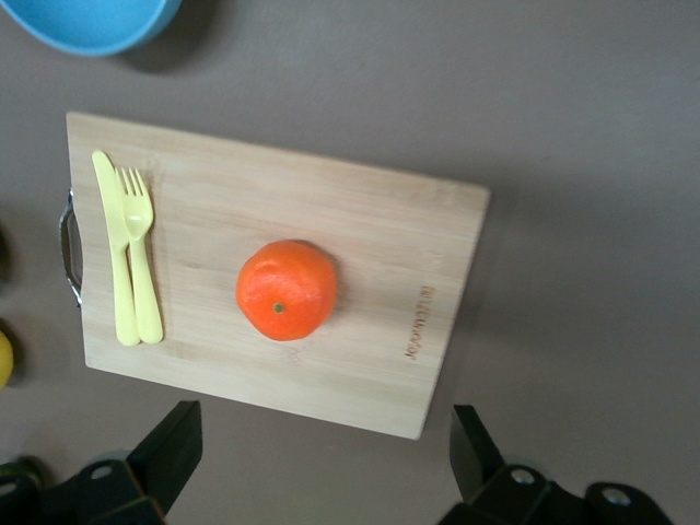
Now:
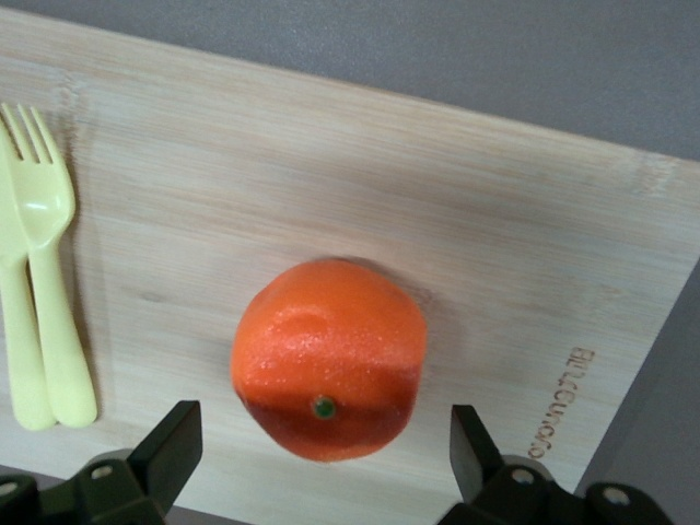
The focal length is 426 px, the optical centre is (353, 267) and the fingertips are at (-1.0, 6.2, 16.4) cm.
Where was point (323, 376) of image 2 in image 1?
[277, 293]
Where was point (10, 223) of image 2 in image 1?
[119, 227]
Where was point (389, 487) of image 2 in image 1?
[331, 375]
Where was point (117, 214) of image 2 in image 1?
[175, 221]
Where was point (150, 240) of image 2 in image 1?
[192, 234]
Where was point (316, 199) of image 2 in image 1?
[278, 210]
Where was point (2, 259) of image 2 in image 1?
[114, 247]
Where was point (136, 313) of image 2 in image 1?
[184, 275]
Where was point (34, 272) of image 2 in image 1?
[132, 254]
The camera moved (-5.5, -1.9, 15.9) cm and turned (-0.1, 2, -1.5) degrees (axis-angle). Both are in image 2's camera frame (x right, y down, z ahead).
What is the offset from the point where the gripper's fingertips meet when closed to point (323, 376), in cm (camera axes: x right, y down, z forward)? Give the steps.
In image 1: (277, 293)
Lens distortion: small
Corrected for the turn = (277, 293) rotated by (0.1, -2, 1.5) degrees = (261, 290)
Shift in y = 290 − 376 = -86 px
Pixels from centre = 290 − 267 = 23 px
Depth = (focal length × move down − pixels from centre × move ahead) ÷ shift = (426 × (-1.9) − 23 × 15.9) ÷ (-86) = (-809.4 − 365.7) ÷ (-86) = -1175.1 ÷ (-86) = 13.7 cm
Right of the camera = (x − centre x) × depth ÷ focal length = (323 − 353) × 13.7 ÷ 426 = -1.0 cm
Down from the camera = (y − centre y) × depth ÷ focal length = (376 − 267) × 13.7 ÷ 426 = 3.5 cm
From the fingertips = (right, down, depth) − fingertips = (-1.0, 3.5, 13.7) − (-1.0, 6.2, 16.4) = (0.0, -2.7, -2.7) cm
Between the fingers? no
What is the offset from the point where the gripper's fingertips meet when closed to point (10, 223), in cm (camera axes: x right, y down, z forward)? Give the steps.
In image 1: (119, 227)
Lens distortion: small
Corrected for the turn = (119, 227) rotated by (0.1, -2, 1.5) degrees = (100, 219)
Shift in x = 100 − 10 = 90 px
Pixels from centre = 100 − 353 = -253 px
Depth = (focal length × move right − pixels from centre × move ahead) ÷ shift = (426 × (-5.5) − (-253) × 15.9) ÷ 90 = (-2343 − (-4022.7)) ÷ 90 = 1679.7 ÷ 90 = 18.7 cm
Right of the camera ≈ -15.3 cm
Down from the camera ≈ -1.9 cm
From the fingertips = (right, down, depth) − fingertips = (-15.3, -1.9, 18.7) − (-1.0, 6.2, 16.4) = (-14.3, -8.1, 2.3) cm
Between the fingers? no
